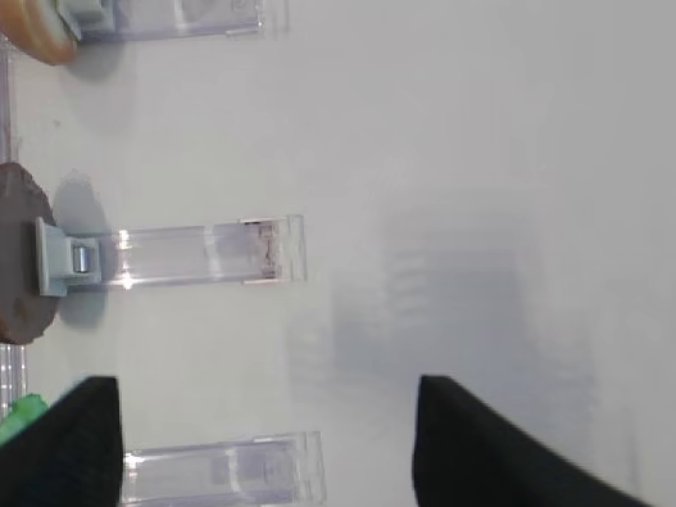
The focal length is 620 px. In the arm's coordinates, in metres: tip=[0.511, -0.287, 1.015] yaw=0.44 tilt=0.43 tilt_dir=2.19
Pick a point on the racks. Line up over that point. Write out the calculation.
Racks: at (208, 252)
Spot straight below the gripper: (296, 351)
Offset right in the picture ≈ -0.051 m
Offset up in the picture ≈ 0.057 m
Picture right, in the arm's axes = (cos(yaw), sin(yaw)) = (cos(0.44), sin(0.44)) = (0.905, 0.426)
Picture up, in the arm's axes = (-sin(yaw), cos(yaw)) = (-0.426, 0.905)
Move = offset right * picture right + offset up * picture up = -0.051 * (0.905, 0.426) + 0.057 * (-0.426, 0.905) = (-0.070, 0.030) m
New position = tip + move = (0.511, -0.287) + (-0.070, 0.030) = (0.441, -0.257) m
Distance to move = sqrt((-0.070)^2 + 0.030^2) = 0.076 m
Already lined up (within 0.02 m)? 0.076 >= 0.02, so no
